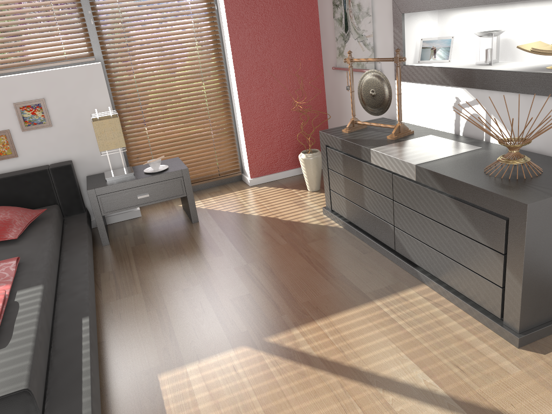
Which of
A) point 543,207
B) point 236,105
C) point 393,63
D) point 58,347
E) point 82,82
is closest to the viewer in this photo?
point 543,207

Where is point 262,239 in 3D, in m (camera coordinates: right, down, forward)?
(-0.09, 0.22, 3.16)

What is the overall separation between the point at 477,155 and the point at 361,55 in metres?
1.52

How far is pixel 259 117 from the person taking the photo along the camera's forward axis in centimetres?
409

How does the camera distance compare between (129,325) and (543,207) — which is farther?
(129,325)

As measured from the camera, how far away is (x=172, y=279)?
280 centimetres

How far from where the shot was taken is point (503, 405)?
165 centimetres

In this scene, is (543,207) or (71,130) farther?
(71,130)

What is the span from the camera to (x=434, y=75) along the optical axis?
9.24 ft

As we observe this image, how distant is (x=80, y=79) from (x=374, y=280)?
2.48m

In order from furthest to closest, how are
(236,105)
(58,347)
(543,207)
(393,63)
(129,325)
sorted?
(236,105) → (393,63) → (129,325) → (58,347) → (543,207)

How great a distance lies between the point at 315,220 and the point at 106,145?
5.08 feet

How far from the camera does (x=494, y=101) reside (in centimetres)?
246

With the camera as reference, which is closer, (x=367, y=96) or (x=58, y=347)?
(x=58, y=347)

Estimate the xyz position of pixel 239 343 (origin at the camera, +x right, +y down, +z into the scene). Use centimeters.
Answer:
(-17, 61, 216)

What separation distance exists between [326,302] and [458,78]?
1.43 meters

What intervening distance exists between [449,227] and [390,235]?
525 mm

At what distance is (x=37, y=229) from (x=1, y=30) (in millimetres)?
1519

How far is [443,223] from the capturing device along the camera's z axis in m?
2.19

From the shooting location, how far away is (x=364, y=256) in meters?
2.77

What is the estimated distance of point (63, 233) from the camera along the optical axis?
3.20 metres

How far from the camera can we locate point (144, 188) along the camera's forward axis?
11.1ft

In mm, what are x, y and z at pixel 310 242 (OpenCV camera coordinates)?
(217, 224, 3029)
